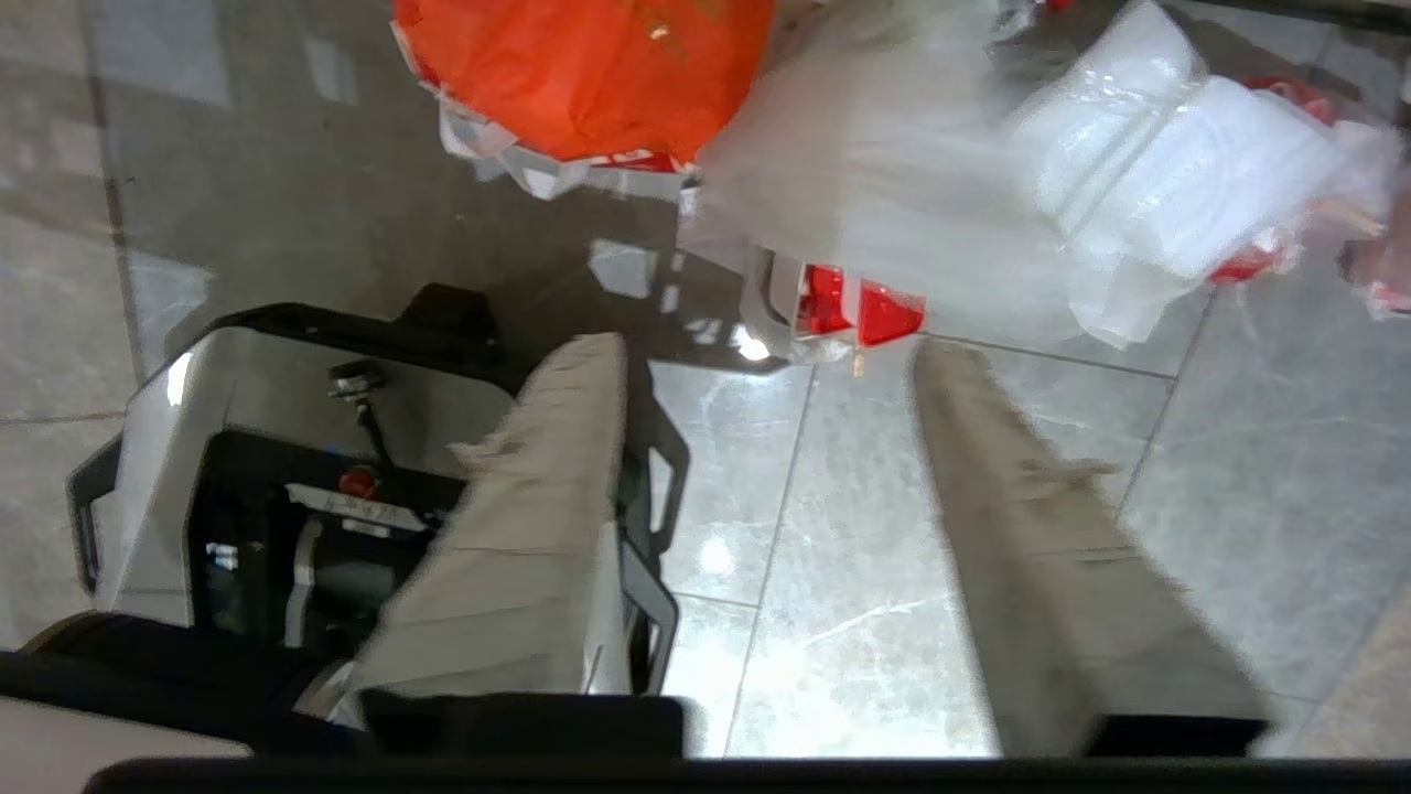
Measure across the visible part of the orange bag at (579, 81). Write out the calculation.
Real size ~ 21.6 cm
Opposite edges: (428, 81), (751, 81)
Apparent size = 751 - 428 = 323 px
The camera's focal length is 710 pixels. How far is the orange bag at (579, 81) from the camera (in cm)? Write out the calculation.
Depth = focal length * real size / apparent size = 710 * 21.6 / 323 = 47.5 cm
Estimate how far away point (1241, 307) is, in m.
0.74
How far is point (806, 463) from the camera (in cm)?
85.2
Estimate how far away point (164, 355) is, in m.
0.86
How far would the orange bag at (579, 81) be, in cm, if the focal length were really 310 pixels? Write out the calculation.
Depth = focal length * real size / apparent size = 310 * 21.6 / 323 = 20.7 cm
